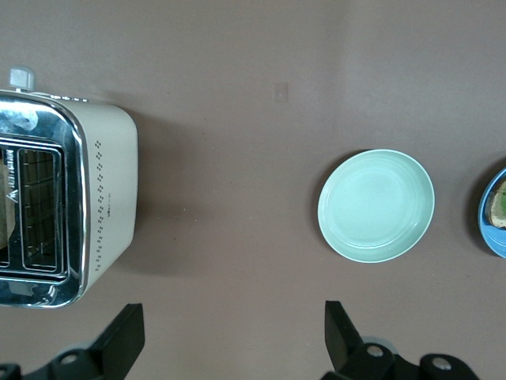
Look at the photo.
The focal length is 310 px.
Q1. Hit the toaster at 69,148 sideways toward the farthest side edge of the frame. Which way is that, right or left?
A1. right

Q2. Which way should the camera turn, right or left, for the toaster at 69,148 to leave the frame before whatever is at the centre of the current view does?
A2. right

